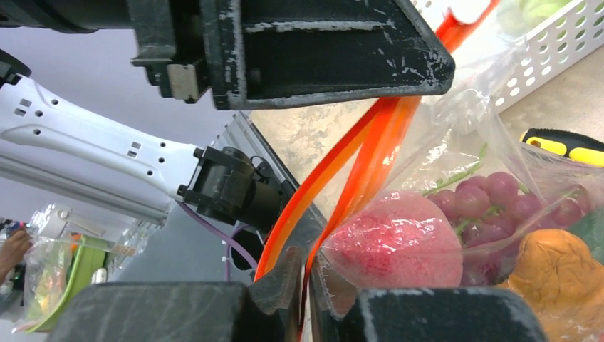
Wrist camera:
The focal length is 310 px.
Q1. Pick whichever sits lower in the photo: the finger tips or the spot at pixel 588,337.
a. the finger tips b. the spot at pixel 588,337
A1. b

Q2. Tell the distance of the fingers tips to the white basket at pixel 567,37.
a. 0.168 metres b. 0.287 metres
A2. b

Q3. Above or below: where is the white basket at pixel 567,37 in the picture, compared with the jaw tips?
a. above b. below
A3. a

